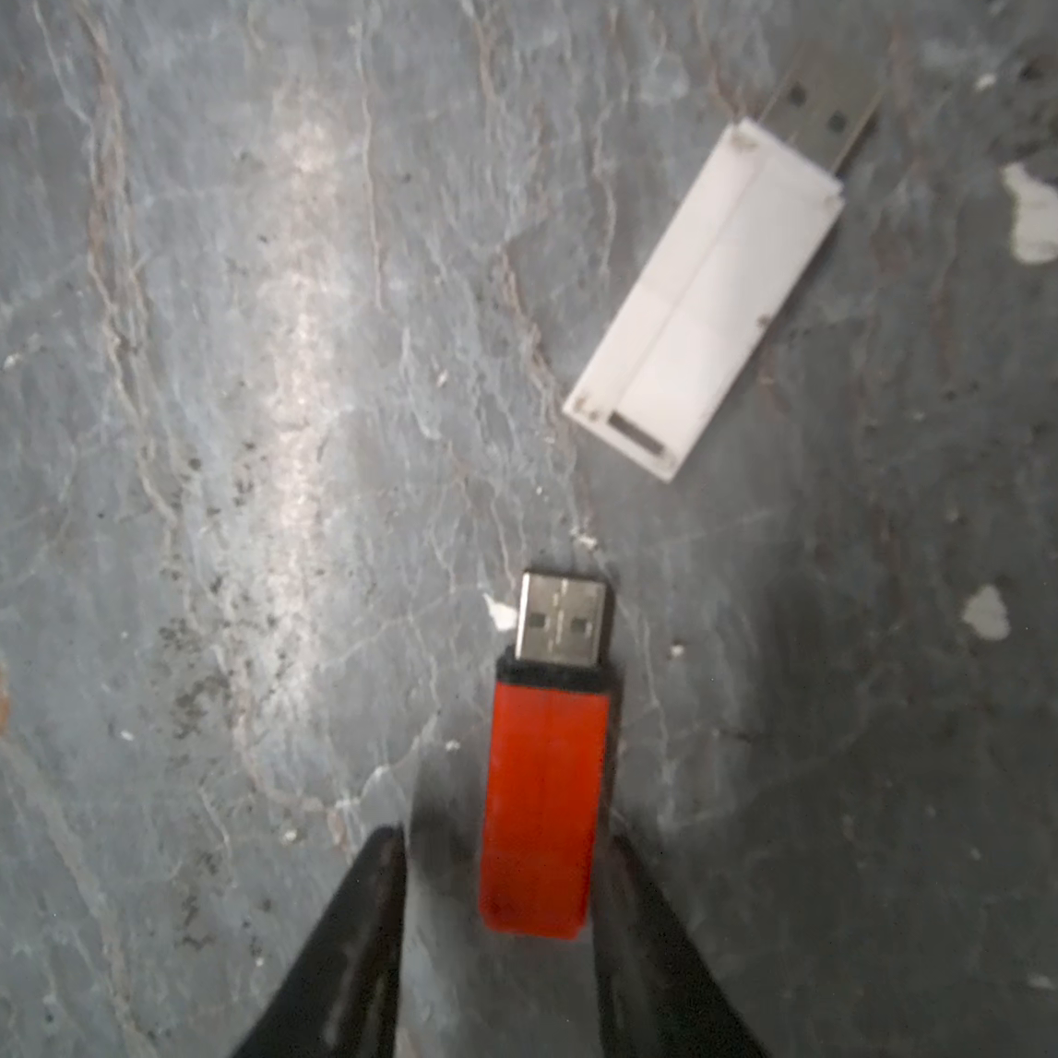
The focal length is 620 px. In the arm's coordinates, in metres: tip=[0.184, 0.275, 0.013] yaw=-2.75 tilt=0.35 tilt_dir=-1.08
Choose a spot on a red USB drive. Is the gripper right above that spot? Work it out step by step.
Red USB drive: pixel (543, 805)
Going straight down, the gripper lands at: (510, 859)
Gap right in the picture ≈ 0.006 m
Gap up in the picture ≈ 0.011 m
Picture right, in the arm's axes = (cos(yaw), sin(yaw)) = (cos(-2.75), sin(-2.75)) = (-0.924, -0.382)
Picture up, in the arm's axes = (-sin(yaw), cos(yaw)) = (0.382, -0.924)
Move = gap right × picture right + gap up × picture up = 0.006 × (-0.924, -0.382) + 0.011 × (0.382, -0.924) = (-0.001, -0.012) m
Goal = tip + move = (0.184, 0.275) + (-0.001, -0.012) = (0.183, 0.263) m
Distance to move = √((-0.001)² + (-0.012)²) = 0.012 m
Lined up (within 0.02 m)? 0.012 < 0.02, so yes
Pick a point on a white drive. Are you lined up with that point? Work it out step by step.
White drive: pixel (706, 305)
Going straight down, the gripper lands at: (510, 859)
Gap right in the picture ≈ 0.026 m
Gap up in the picture ≈ 0.077 m
Picture right, in the arm's axes = (cos(yaw), sin(yaw)) = (cos(-2.75), sin(-2.75)) = (-0.924, -0.382)
Picture up, in the arm's axes = (-sin(yaw), cos(yaw)) = (0.382, -0.924)
Move = gap right × picture right + gap up × picture up = 0.026 × (-0.924, -0.382) + 0.077 × (0.382, -0.924) = (0.005, -0.081) m
Goal = tip + move = (0.184, 0.275) + (0.005, -0.081) = (0.189, 0.194) m
Distance to move = √(0.005² + (-0.081)²) = 0.081 m
Lined up (within 0.02 m)? 0.081 ≥ 0.02, so no
